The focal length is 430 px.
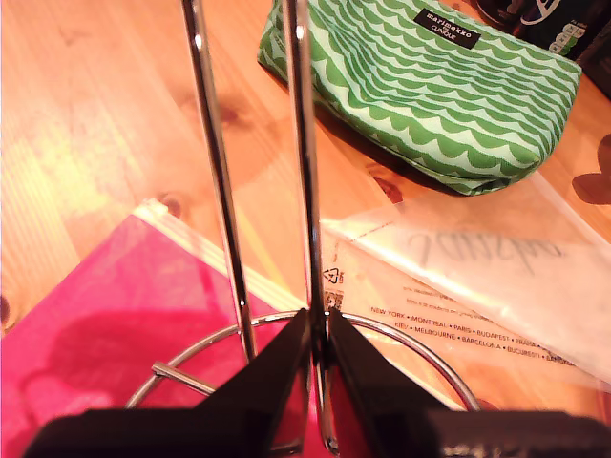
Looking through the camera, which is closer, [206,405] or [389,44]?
[206,405]

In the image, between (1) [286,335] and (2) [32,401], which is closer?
(1) [286,335]

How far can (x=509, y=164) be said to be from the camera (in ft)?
0.85

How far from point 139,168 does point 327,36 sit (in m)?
0.15

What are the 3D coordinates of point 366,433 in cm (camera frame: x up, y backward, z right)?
(-3.5, -7.6, 0.9)

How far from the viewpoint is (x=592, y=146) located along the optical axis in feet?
1.15

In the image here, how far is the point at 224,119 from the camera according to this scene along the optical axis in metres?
0.30

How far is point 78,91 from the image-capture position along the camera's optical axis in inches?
11.51

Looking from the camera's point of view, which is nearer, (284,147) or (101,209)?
(101,209)

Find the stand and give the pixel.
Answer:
[215,143]

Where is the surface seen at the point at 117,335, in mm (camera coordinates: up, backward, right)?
(-53, -222, -99)

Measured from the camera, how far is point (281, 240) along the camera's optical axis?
0.870 ft

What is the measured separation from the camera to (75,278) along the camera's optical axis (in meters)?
0.23

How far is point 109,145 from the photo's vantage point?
277 mm

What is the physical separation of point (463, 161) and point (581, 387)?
5.89 inches

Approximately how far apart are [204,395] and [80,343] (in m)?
0.07

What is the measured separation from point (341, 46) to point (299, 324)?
0.23 metres

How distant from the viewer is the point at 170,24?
33.7cm
